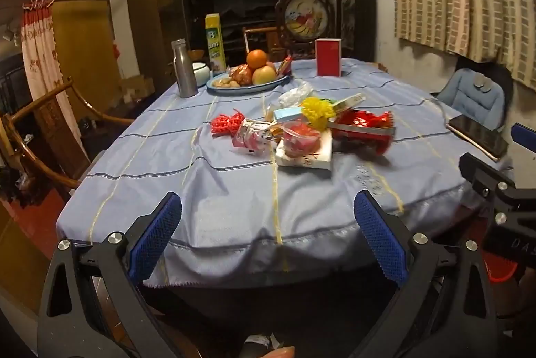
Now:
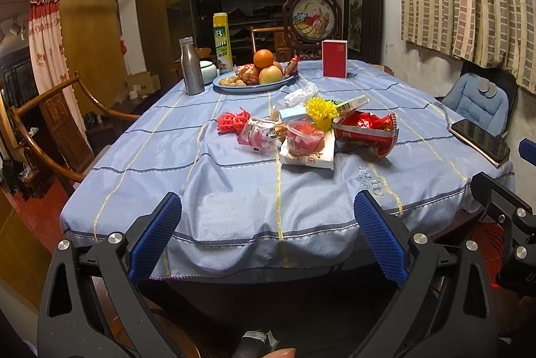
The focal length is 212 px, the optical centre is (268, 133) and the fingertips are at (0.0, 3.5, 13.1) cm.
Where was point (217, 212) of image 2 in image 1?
[214, 217]
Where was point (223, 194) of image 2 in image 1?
[219, 198]
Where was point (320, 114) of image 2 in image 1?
[315, 113]
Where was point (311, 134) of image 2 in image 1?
[307, 134]
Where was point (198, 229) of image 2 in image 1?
[194, 235]
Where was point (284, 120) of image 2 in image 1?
[279, 121]
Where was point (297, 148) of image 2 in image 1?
[293, 149]
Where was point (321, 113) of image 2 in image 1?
[317, 113]
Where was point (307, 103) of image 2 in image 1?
[303, 103]
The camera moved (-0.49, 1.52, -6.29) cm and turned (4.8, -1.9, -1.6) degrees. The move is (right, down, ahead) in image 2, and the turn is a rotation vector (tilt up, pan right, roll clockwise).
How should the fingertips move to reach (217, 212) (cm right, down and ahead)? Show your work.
Match in image 1: (214, 217)
Lens distortion: too large to triangulate
Depth ≈ 24.2 cm
Right of the camera ≈ -6.2 cm
Down from the camera ≈ 9.7 cm
Offset = (right, down, depth) - fingertips = (-6.2, 9.7, 24.2) - (0.0, 3.5, 13.1) = (-6.2, 6.2, 11.1) cm
Is that point where the fingertips would close? no
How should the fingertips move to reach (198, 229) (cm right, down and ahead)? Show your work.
Match in image 1: (194, 235)
Lens distortion: too large to triangulate
Depth ≈ 22.1 cm
Right of the camera ≈ -8.2 cm
Down from the camera ≈ 11.3 cm
Offset = (right, down, depth) - fingertips = (-8.2, 11.3, 22.1) - (0.0, 3.5, 13.1) = (-8.2, 7.8, 9.0) cm
Is that point where the fingertips would close? no
